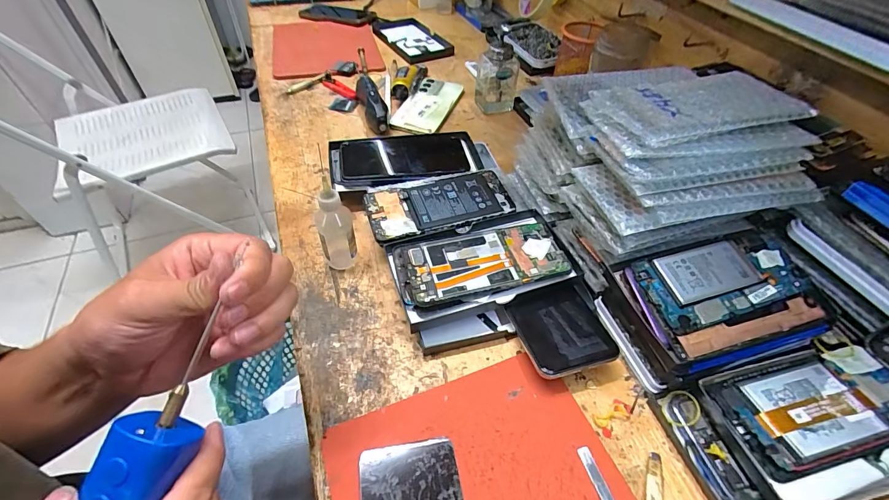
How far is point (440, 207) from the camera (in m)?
0.44
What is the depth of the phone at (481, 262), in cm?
38.6
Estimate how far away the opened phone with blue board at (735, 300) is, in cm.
34.0
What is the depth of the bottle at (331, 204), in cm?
37.5
